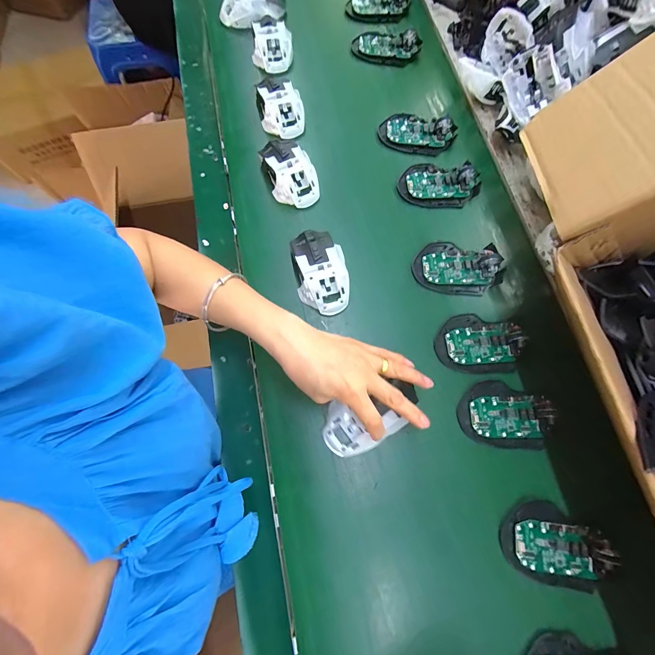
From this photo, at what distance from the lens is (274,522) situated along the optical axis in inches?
13.57

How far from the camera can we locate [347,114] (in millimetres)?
575

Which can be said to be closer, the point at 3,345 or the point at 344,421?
the point at 3,345

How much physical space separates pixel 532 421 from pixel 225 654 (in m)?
0.503

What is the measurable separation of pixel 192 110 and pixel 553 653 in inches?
31.25

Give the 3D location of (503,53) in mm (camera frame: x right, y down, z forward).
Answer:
(282, -438, 513)

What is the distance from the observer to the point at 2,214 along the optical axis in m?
0.182

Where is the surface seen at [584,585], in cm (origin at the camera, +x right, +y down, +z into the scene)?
(26.0, 26.0, 32.5)

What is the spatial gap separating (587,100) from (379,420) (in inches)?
14.55

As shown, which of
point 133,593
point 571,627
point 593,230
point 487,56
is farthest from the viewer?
point 487,56

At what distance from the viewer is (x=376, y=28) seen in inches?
21.64

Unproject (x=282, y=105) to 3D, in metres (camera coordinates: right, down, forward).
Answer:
(-0.066, -0.326, 0.472)

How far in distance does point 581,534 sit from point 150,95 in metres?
1.356

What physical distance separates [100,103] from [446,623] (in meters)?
1.428

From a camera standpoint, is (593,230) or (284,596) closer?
(593,230)

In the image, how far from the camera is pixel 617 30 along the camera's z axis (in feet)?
1.367

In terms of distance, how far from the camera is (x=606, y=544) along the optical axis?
1.055 ft

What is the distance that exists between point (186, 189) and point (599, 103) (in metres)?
0.960

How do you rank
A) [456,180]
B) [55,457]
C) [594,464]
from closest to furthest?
[55,457] < [456,180] < [594,464]

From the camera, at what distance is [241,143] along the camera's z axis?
49.5cm

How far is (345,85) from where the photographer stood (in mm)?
555

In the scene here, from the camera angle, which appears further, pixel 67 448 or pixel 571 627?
pixel 571 627

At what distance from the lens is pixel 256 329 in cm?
30.8
